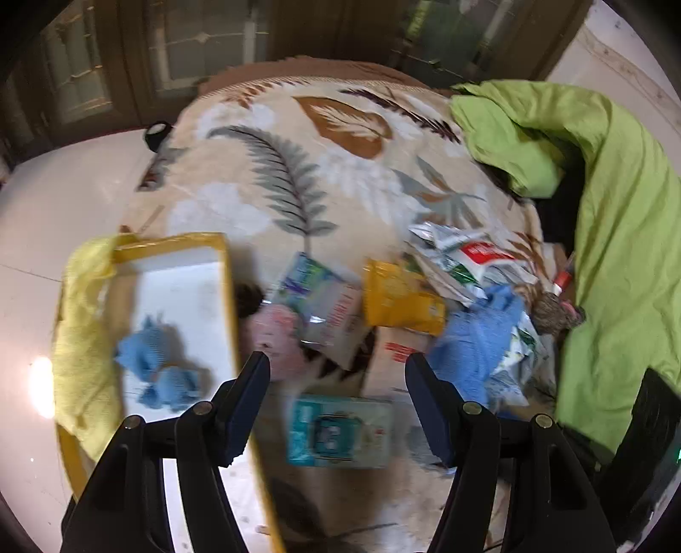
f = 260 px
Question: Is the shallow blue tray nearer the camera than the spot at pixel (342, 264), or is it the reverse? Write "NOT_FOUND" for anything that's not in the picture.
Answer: NOT_FOUND

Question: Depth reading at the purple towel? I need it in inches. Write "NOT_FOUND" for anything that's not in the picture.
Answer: NOT_FOUND

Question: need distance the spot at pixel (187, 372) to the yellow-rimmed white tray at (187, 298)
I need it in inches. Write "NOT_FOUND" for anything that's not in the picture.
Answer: 2.5 inches

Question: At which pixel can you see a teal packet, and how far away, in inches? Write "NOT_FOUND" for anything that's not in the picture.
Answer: (341, 430), 6.8 inches

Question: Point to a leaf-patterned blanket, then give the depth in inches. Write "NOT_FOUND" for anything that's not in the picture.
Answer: (298, 162), 10.6 inches

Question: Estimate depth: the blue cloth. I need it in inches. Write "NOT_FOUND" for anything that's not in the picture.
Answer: 6.9 inches

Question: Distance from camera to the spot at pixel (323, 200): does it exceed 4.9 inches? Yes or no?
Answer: yes

